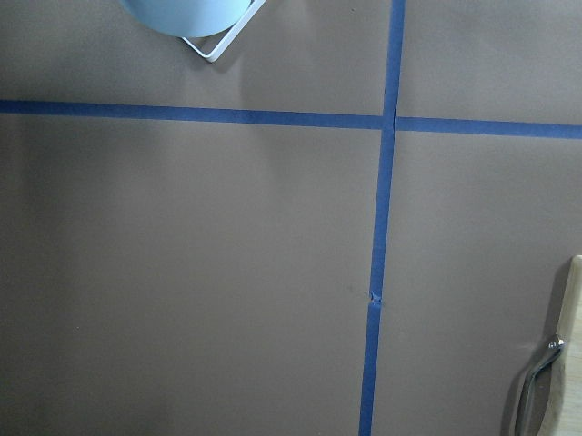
1. What's the distance to the point at (456, 19) from the camera position?
30.0 centimeters
2. What's the distance to the point at (464, 381) from the camera position?
33.2 centimeters
3. What's the distance to the point at (81, 165) from the camera position?
32.8 centimeters
